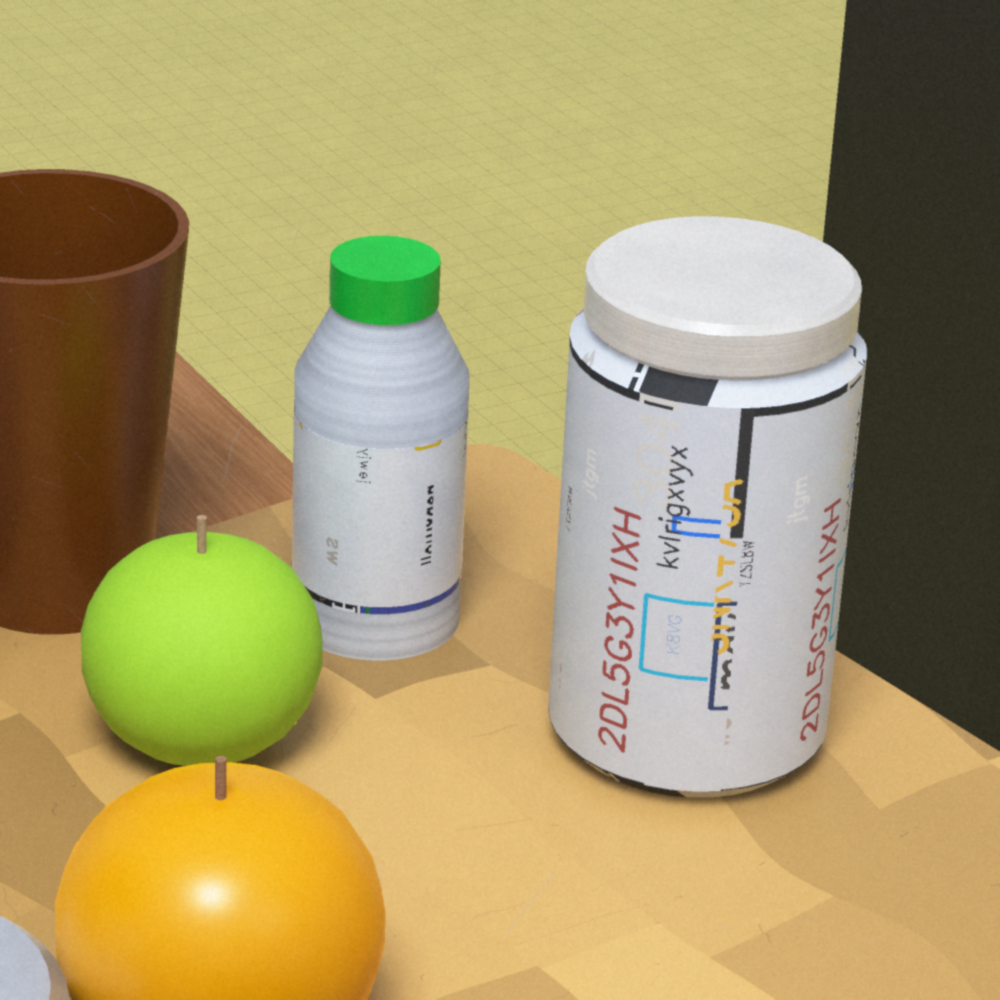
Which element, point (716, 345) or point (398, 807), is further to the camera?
point (398, 807)

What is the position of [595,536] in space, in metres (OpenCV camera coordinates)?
(0.024, 0.009, 0.828)

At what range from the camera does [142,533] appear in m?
0.915

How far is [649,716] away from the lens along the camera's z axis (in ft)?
2.756

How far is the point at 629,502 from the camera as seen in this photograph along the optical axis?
815mm

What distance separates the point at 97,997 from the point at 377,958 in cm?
6.4

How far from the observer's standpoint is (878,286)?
2.031 m

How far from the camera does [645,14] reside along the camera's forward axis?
10.894 feet

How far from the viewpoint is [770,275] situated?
2.677ft

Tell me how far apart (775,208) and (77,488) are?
6.739 ft

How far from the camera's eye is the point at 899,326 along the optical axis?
79.53 inches

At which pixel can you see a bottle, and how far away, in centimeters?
[381,455], 87.9 centimeters

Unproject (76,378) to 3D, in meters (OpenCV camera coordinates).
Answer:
(-0.113, -0.033, 0.869)

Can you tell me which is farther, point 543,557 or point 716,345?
point 543,557

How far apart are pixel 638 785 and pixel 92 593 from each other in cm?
16.8

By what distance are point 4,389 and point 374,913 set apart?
0.214 m

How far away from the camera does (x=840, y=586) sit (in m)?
0.851

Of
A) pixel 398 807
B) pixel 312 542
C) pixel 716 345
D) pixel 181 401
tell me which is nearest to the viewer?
pixel 716 345
